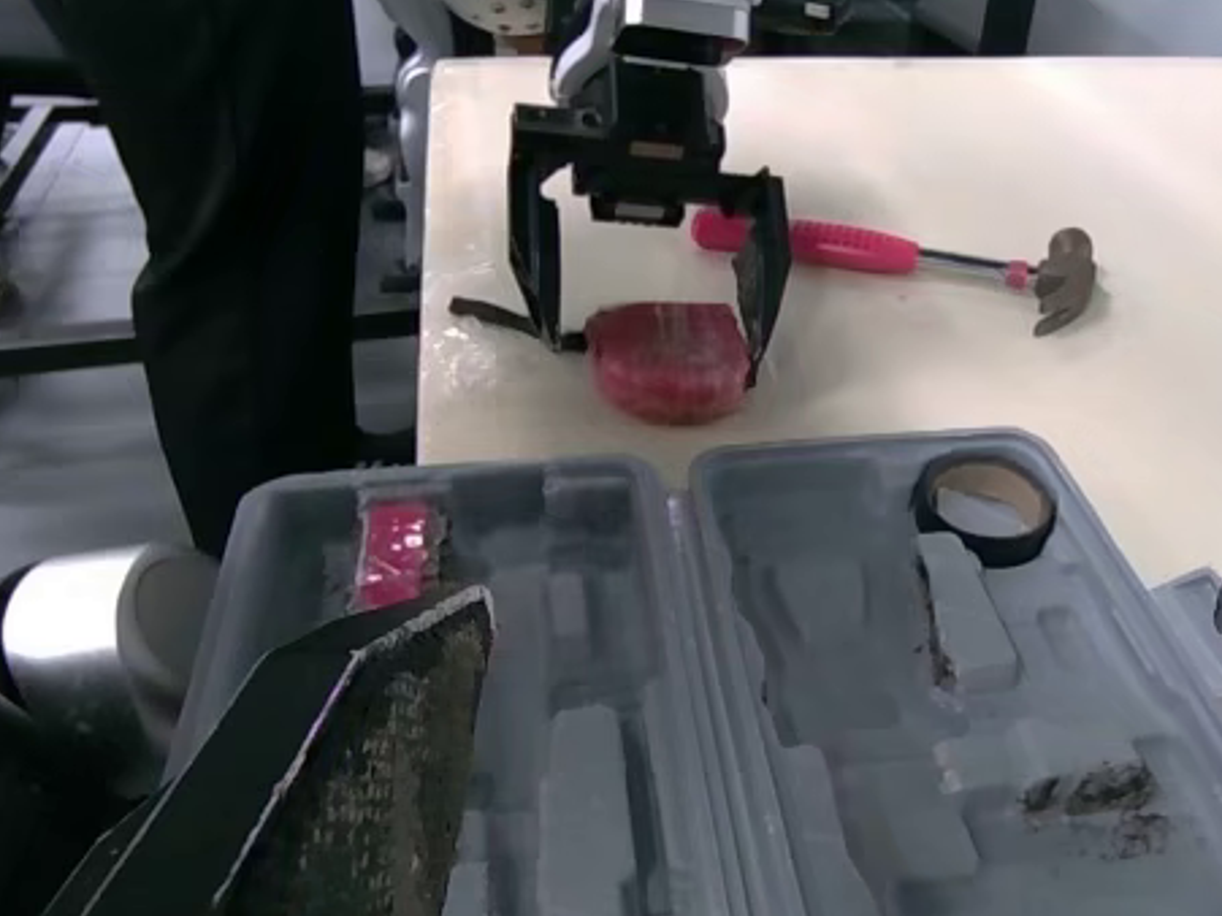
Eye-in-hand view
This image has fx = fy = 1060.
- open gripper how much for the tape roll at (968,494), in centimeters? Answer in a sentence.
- The real width of the tape roll at (968,494) is roughly 4.2 cm.
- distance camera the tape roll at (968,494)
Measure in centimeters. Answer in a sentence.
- Seen from the camera, the tape roll at (968,494) lies at a depth of 33.1 cm.
